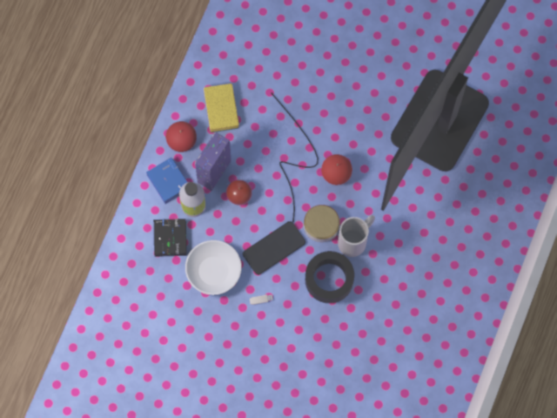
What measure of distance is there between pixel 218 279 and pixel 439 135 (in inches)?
24.84

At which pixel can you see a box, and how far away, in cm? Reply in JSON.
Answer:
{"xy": [170, 237], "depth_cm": 426.2}

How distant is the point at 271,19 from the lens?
4.442 m

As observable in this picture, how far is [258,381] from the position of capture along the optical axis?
4.197 metres

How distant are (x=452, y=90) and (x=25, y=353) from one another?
1.491 metres

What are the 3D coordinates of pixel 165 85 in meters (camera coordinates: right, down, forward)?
(-0.316, -0.345, 5.113)

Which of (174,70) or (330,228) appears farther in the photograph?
(174,70)

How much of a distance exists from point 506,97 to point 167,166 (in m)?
0.831

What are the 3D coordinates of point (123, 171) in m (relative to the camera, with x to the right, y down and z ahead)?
(-0.430, -0.105, 5.044)

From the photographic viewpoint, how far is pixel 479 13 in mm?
3915

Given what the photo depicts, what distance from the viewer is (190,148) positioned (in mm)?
4312

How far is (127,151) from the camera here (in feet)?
16.599

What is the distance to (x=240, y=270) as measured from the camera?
13.873ft

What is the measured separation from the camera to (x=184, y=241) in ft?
13.974

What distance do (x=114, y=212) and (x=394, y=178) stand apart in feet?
4.013

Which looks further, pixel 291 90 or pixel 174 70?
pixel 174 70

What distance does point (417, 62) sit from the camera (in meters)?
4.413
